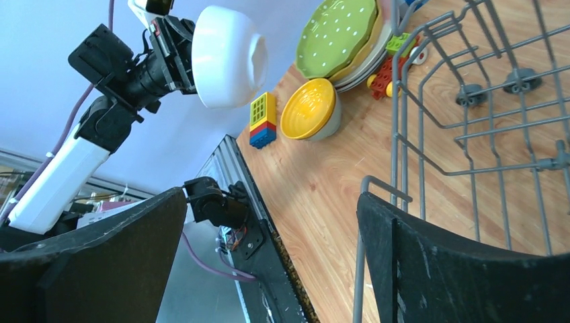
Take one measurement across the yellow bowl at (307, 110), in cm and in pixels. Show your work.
Real span ~ 12.5 cm
Opposite edges: (287, 137), (329, 81)
Apparent span = sqrt((329 - 287)**2 + (137 - 81)**2) = 70 px
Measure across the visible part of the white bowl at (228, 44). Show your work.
Real span ~ 8.1 cm
Opposite edges: (191, 56), (267, 56)
Apparent span = 267 - 191 = 76 px
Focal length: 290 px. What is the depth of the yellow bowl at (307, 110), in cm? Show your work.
Distance = focal length * real span / apparent span = 290 * 12.5 / 70 = 51.8 cm
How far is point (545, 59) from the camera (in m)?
0.346
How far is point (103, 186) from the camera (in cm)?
82.4
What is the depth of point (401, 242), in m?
0.093
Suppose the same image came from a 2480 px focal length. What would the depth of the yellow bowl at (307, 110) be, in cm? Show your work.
Distance = focal length * real span / apparent span = 2480 * 12.5 / 70 = 442.9 cm
